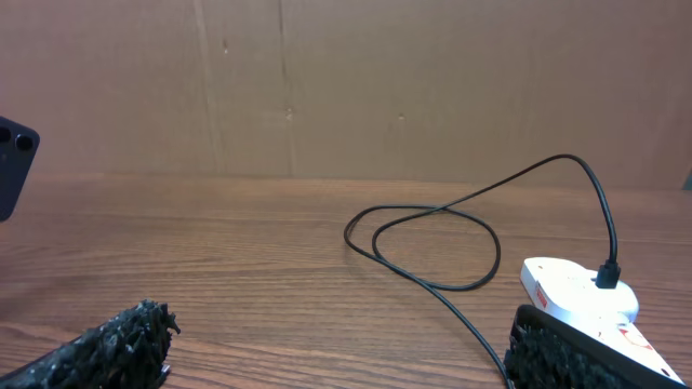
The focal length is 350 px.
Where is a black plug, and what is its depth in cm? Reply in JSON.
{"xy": [609, 270], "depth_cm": 27.8}
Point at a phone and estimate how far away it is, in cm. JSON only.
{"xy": [20, 139], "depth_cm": 26.2}
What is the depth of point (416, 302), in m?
0.356
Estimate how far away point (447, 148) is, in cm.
59.5
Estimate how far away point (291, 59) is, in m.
0.568
